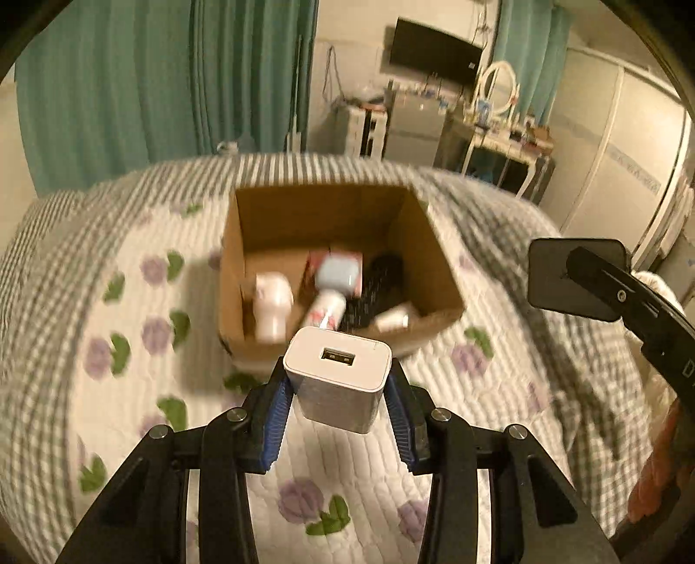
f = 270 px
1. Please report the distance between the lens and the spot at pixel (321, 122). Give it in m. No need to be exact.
1.79
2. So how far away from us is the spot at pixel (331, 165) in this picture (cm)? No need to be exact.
52
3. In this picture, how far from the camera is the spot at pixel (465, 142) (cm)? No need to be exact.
162
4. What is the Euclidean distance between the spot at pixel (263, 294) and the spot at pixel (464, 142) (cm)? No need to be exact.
209
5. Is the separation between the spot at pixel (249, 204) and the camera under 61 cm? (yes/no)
Yes
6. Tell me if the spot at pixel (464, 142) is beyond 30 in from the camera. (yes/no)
Yes
